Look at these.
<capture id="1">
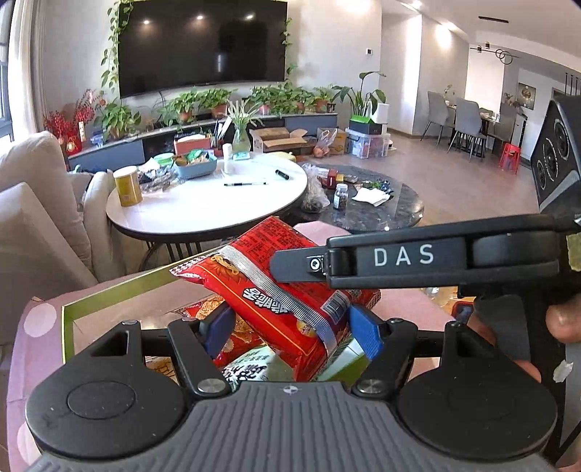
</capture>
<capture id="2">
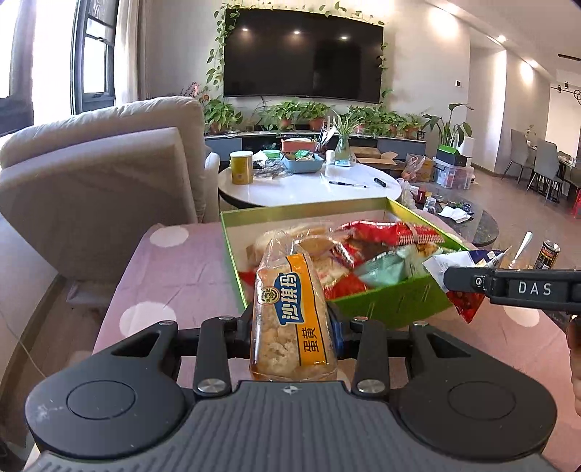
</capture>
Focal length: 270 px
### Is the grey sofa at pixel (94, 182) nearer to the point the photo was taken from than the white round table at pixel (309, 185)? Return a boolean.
True

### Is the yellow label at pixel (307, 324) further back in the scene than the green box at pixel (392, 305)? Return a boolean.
False

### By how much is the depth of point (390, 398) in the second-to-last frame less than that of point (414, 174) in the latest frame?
2.44 m

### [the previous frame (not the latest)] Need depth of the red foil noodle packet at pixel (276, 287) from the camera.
Around 0.14 m

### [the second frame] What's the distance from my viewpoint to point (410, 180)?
Around 2.51 m

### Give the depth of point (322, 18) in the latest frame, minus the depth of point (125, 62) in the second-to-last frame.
0.38 m

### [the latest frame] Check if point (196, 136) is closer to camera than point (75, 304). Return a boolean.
True

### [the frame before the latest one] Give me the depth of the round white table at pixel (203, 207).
Around 0.77 m

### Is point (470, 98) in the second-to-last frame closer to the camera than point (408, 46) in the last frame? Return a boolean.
False

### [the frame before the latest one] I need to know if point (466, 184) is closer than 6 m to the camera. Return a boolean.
True

